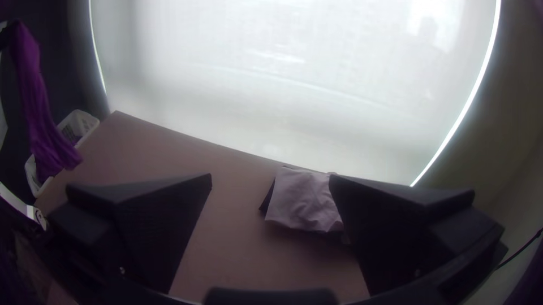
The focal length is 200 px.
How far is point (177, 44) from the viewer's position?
0.616 meters

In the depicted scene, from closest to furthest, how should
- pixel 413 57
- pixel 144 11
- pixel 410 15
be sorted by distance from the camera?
pixel 410 15 → pixel 413 57 → pixel 144 11

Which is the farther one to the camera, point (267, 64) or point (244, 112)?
point (244, 112)

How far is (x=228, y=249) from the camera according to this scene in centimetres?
40.4

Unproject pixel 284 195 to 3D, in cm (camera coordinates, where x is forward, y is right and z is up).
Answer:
(47.4, 3.3, -16.8)

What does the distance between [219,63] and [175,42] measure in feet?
0.680

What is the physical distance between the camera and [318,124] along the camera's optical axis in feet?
2.208

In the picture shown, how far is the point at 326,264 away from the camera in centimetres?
38.9

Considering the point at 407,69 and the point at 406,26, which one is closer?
the point at 406,26

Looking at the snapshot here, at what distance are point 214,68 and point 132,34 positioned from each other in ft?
1.551

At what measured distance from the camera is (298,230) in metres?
0.462

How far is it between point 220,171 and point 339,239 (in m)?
0.405

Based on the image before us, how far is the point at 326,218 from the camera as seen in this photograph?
0.413m

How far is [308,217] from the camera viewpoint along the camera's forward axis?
1.415ft

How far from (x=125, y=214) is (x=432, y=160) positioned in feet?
3.059

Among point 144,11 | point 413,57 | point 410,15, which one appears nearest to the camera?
point 410,15

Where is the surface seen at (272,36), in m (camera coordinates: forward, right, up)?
(0.531, 0.003, 0.275)

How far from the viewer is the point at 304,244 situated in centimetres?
43.3

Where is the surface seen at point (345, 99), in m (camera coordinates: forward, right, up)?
(0.590, 0.236, 0.098)

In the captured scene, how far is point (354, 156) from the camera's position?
0.715m

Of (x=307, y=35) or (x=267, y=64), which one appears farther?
(x=267, y=64)

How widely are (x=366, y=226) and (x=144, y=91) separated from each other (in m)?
1.028

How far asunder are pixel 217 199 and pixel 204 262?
0.628 feet
